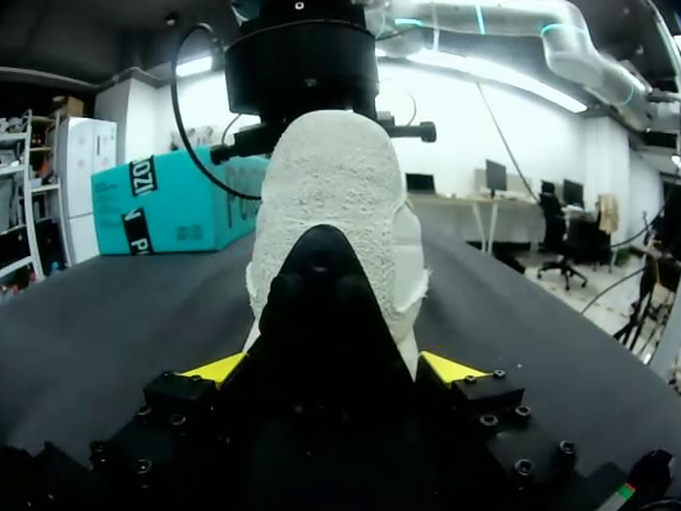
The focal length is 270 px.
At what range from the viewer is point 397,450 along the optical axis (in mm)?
69

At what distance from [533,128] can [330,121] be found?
4406 mm

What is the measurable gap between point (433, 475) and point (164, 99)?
4.405m

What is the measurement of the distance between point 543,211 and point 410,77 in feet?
7.430

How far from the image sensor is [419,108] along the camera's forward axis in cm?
290.1

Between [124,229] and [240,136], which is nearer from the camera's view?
[240,136]

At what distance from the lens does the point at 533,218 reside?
129.80 inches

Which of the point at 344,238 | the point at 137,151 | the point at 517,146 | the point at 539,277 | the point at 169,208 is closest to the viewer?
the point at 344,238

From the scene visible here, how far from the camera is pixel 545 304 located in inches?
7.74

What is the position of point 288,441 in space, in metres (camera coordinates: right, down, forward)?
(-0.017, 0.061, 0.073)

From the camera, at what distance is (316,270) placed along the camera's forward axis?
71mm

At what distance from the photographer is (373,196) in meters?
0.096

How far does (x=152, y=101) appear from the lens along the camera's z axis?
2.703m

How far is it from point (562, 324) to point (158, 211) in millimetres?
518

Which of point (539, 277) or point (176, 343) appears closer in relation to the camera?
point (176, 343)

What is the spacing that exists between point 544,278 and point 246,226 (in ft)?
9.809

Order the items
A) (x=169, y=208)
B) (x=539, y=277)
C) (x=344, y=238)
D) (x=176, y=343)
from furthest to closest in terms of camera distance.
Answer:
(x=539, y=277) → (x=169, y=208) → (x=176, y=343) → (x=344, y=238)

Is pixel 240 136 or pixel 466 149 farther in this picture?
pixel 466 149

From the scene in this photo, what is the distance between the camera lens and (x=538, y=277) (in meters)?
2.346

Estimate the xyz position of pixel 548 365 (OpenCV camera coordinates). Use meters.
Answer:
(0.127, 0.066, 0.118)

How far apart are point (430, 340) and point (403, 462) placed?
0.342ft

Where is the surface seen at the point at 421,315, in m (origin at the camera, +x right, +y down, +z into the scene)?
(0.061, 0.045, 0.192)

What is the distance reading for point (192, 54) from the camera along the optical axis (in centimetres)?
219.9
